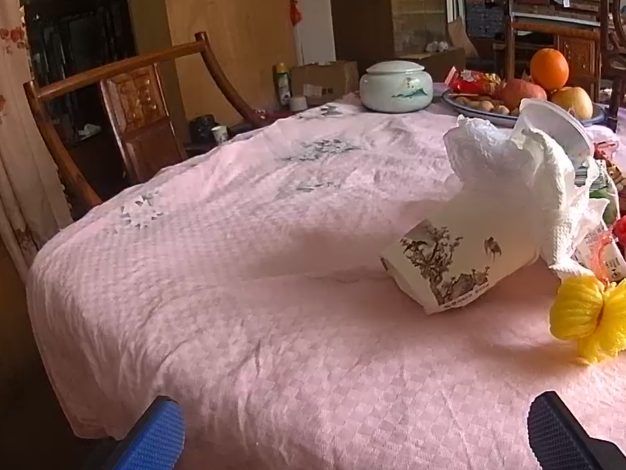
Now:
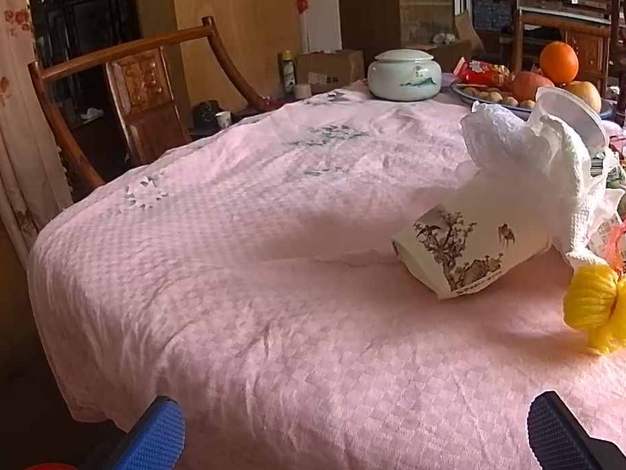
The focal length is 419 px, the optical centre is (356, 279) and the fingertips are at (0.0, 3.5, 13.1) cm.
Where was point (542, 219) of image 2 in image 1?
[527, 231]
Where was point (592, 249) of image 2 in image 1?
[579, 259]
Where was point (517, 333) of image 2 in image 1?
[505, 345]
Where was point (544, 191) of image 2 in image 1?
[528, 204]
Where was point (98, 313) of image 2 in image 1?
[95, 333]
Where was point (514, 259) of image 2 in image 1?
[501, 272]
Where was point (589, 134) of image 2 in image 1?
[573, 144]
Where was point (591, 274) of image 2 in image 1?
[577, 285]
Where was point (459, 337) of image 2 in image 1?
[447, 351]
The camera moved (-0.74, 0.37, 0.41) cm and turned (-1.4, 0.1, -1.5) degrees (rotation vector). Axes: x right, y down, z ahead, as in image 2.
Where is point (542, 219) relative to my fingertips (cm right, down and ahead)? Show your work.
Match in image 1: (527, 231)
Lens distortion: too large to triangulate
Depth: about 20.8 cm
Right of the camera: about 10.0 cm
Down from the camera: about -3.2 cm
Offset = (right, down, depth) - fingertips = (10.0, -3.2, 20.8) - (0.0, 3.5, 13.1) = (10.0, -6.7, 7.7) cm
Between the fingers? no
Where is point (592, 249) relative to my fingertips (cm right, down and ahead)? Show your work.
Match in image 1: (579, 259)
Lens distortion: too large to triangulate
Depth: about 20.2 cm
Right of the camera: about 12.8 cm
Down from the camera: about -1.6 cm
Offset = (right, down, depth) - fingertips = (12.8, -1.6, 20.2) - (0.0, 3.5, 13.1) = (12.8, -5.1, 7.1) cm
Between the fingers? no
